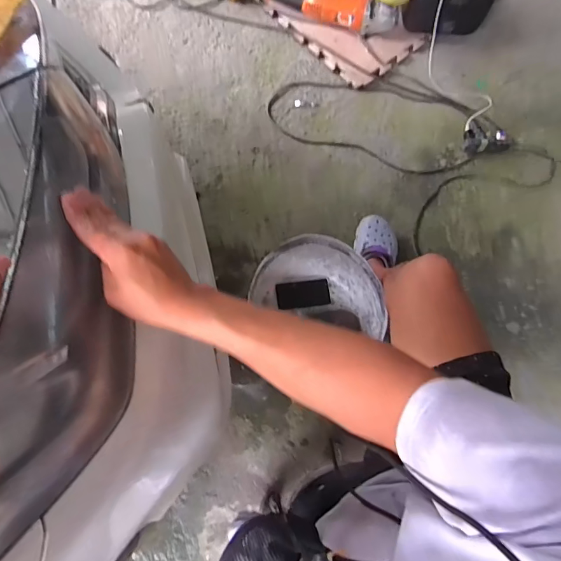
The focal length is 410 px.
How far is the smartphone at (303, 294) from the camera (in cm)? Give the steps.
Edges: (276, 297), (329, 290)
True span across the view ≈ 13.6 cm
Apparent span = √((329 - 276)² + (297 - 290)²) = 53 px
Depth = focal length × true span / apparent span = 410 × 13.6 / 53 = 105.2 cm
